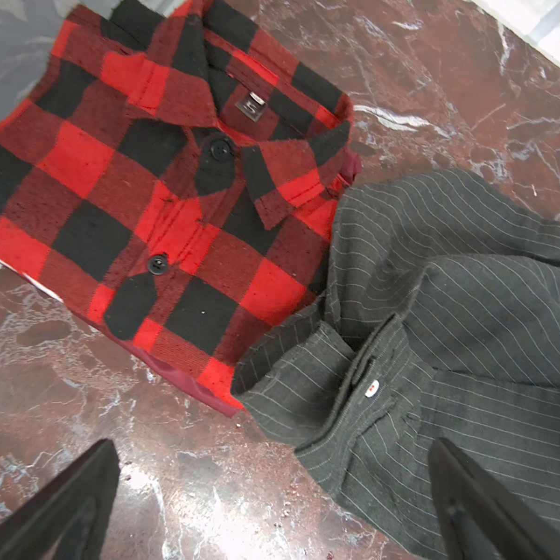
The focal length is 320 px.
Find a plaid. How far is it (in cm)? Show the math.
Pixel: (130, 168)
Edge pixels: (81, 316), (269, 35)
Size in pixels = sqrt((269 - 81)^2 + (316 - 35)^2) = 338 px
Actual size ≈ 23.7 cm
Distance from the camera = focal length * actual size / size in pixels = 320 * 23.7 / 338 = 22.4 cm
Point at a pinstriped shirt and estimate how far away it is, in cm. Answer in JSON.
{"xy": [487, 329], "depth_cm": 29.0}
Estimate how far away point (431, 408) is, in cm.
27.4
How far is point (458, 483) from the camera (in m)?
0.079
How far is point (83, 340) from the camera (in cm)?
25.7
